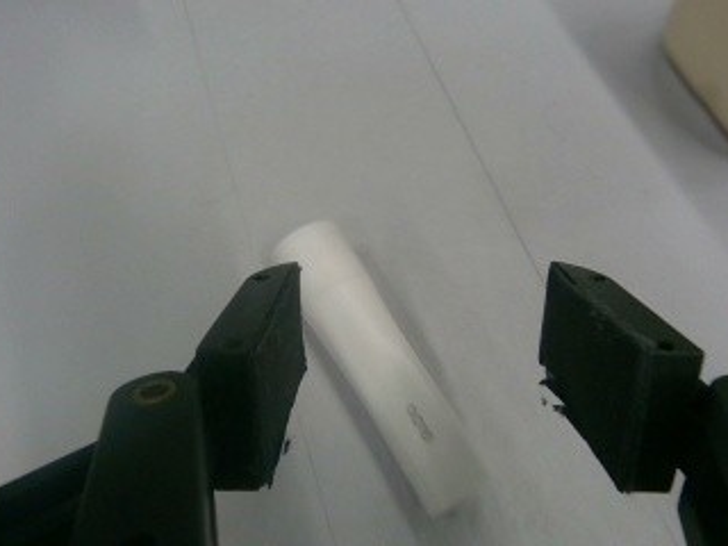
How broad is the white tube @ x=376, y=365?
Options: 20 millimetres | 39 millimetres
20 millimetres

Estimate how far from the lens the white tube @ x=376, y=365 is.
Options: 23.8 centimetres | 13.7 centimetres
13.7 centimetres

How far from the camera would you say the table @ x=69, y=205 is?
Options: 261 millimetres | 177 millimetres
177 millimetres

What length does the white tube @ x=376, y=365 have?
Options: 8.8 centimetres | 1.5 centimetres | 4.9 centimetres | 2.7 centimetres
8.8 centimetres

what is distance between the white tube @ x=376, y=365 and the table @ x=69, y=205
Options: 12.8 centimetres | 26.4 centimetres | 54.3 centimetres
12.8 centimetres

